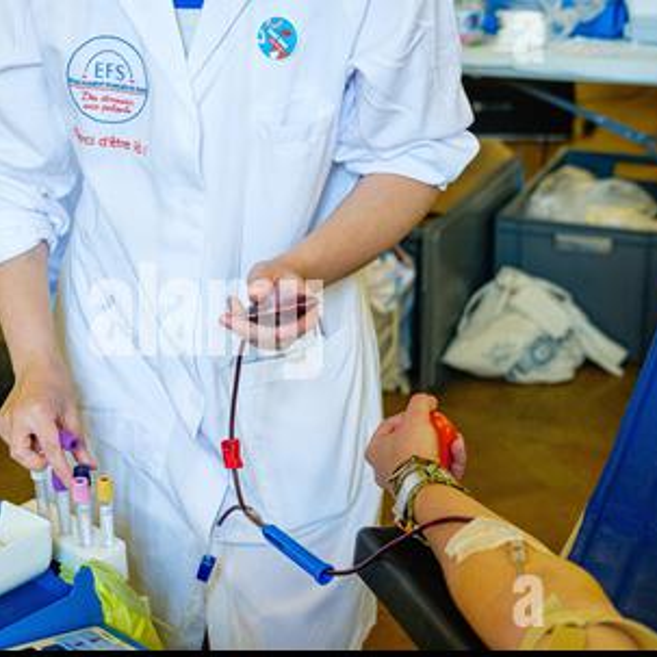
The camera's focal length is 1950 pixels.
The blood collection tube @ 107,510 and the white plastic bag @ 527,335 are 2.1 m apart.
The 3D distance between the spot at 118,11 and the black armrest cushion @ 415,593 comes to 0.7 m.
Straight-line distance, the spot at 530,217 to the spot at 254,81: 2.1 m.
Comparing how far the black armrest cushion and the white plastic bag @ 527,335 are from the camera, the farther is the white plastic bag.
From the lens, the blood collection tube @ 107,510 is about 2.0 m away.
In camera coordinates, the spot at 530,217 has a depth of 4.1 m.
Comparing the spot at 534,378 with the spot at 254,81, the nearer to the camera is the spot at 254,81.
